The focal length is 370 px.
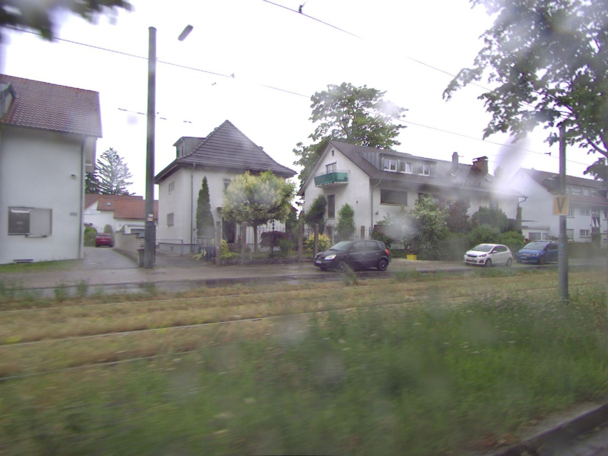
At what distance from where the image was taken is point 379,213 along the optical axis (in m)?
32.1

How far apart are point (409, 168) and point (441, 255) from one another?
967 cm

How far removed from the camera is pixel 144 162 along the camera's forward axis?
17648 millimetres

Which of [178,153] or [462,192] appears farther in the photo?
[462,192]

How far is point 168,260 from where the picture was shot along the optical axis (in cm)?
2137

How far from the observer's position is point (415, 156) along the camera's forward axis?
1638 inches

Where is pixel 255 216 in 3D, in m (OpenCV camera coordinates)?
(-3.09, -0.68, 23.88)

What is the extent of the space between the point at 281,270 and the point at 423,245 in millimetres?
14138

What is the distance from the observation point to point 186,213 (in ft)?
87.6

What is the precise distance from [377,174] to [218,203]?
13.2 meters

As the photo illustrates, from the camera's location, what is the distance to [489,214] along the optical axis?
35.4m

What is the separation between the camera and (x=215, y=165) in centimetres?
2747

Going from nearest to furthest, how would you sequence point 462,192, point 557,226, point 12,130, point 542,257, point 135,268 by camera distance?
point 542,257, point 135,268, point 12,130, point 462,192, point 557,226

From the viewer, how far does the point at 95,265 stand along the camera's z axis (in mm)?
17194

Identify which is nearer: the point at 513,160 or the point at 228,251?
the point at 513,160

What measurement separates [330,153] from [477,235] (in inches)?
585

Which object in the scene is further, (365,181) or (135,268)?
(365,181)

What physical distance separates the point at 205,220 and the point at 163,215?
8.26 m

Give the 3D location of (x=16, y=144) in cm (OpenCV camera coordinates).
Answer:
(-1516, -422, 1934)

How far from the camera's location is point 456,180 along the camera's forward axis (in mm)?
37913

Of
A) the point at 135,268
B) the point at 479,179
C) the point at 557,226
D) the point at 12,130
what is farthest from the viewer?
the point at 557,226

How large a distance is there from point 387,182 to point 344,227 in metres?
5.17

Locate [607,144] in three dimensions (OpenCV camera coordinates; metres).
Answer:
(4.52, -1.19, 5.71)
